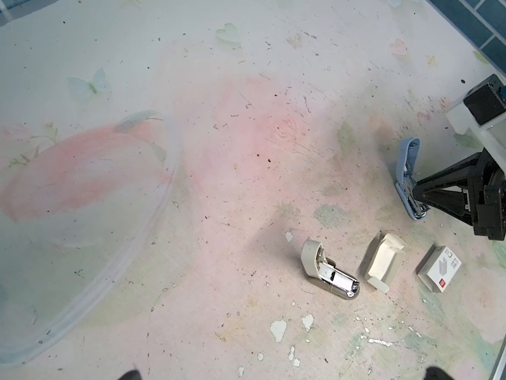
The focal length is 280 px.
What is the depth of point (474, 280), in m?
0.400
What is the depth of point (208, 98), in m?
0.373
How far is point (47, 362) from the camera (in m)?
0.256
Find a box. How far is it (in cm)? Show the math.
Location: (442, 264)
Edge pixels: (427, 286), (452, 251)
Size in the image = sqrt((452 - 427)^2 + (286 - 251)^2) = 43 px
Physical size ≈ 5.8 cm
Depth = focal length * physical size / size in the image = 280 * 5.8 / 43 = 37.8 cm
